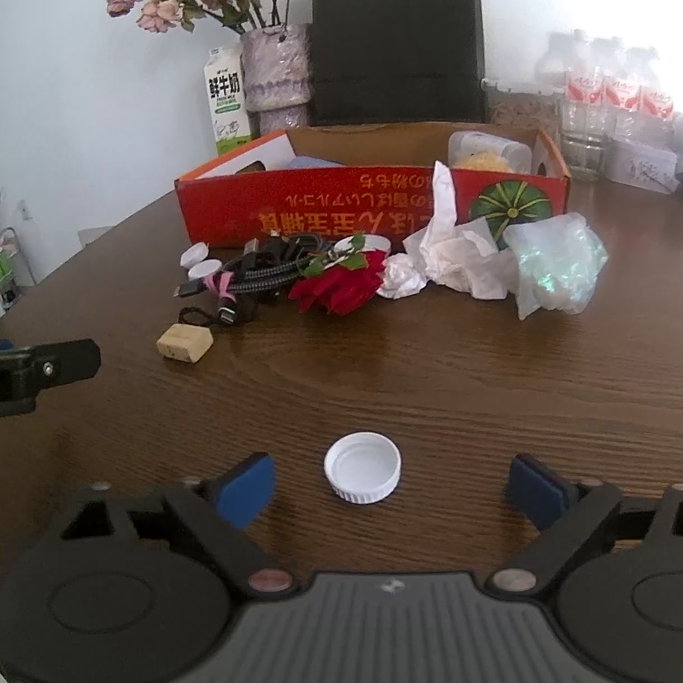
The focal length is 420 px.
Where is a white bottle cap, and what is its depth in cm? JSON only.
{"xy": [363, 464], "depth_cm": 16.6}
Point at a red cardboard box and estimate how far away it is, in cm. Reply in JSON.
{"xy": [246, 195], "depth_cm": 30.5}
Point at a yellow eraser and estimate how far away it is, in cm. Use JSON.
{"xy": [186, 343], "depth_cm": 22.5}
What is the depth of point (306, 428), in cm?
19.0
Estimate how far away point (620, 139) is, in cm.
45.9
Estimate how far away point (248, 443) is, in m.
0.185
